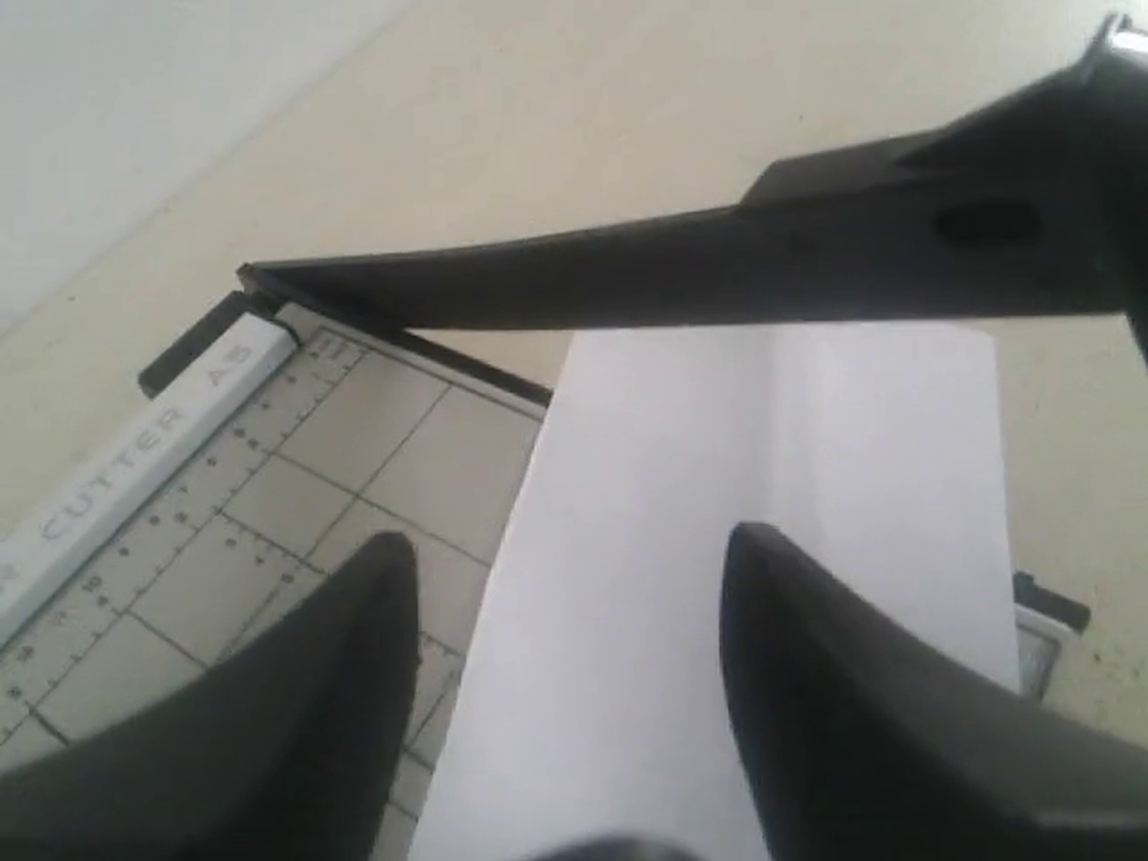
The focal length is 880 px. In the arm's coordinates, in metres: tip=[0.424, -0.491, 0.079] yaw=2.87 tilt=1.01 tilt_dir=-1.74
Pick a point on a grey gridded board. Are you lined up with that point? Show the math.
Grey gridded board: pixel (216, 537)
Spot straight below the gripper: (629, 750)
Gap right in the image ≈ -0.102 m
Gap up in the image ≈ 0.056 m
Image right, in the arm's axes = (cos(yaw), sin(yaw)) = (cos(2.87), sin(2.87)) = (-0.963, 0.268)
Image up, in the arm's axes = (-sin(yaw), cos(yaw)) = (-0.268, -0.963)
Move = gap right × image right + gap up × image up = -0.102 × (-0.963, 0.268) + 0.056 × (-0.268, -0.963) = (0.083, -0.081) m
Target = tip + move = (0.424, -0.491) + (0.083, -0.081) = (0.507, -0.572) m
Length of the move = √(0.083² + (-0.081)²) = 0.116 m
Lined up (within 0.02 m)? 0.116 ≥ 0.02, so no
